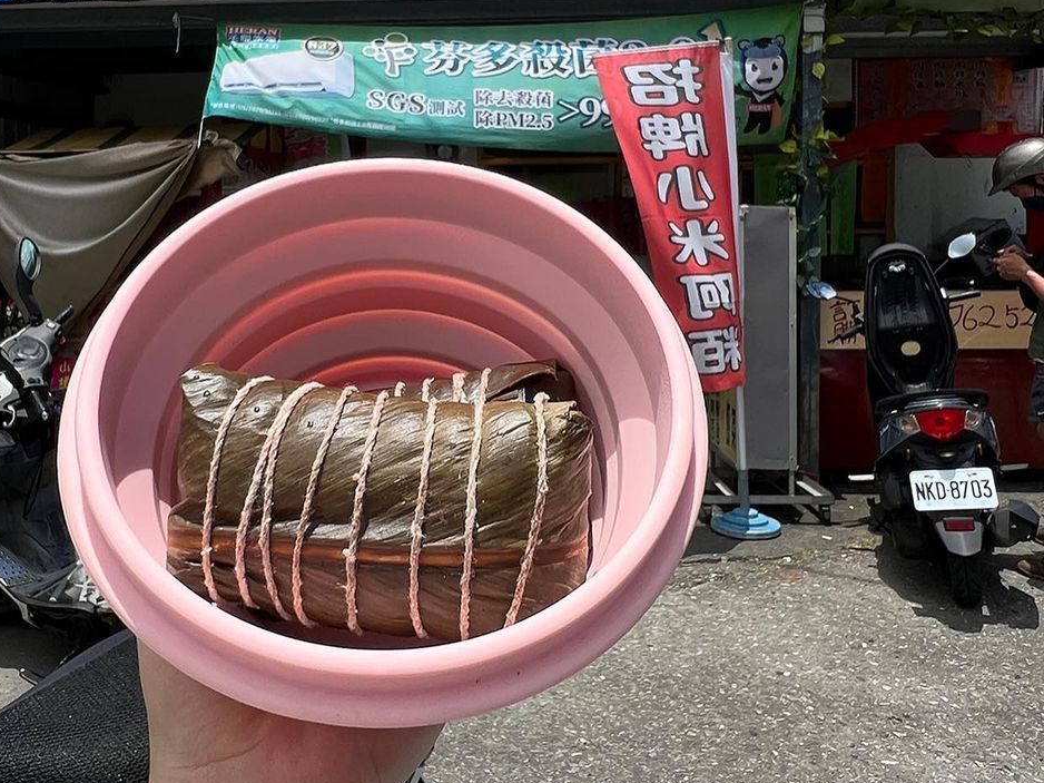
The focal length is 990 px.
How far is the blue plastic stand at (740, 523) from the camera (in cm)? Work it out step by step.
Edge pixels: (709, 524), (780, 522)
Actual size ≈ 37.0 cm
Size in the image = sqrt((780 - 709)^2 + (524 - 522)^2) = 71 px
Depth = focal length * actual size / size in the image = 990 * 37.0 / 71 = 515.9 cm
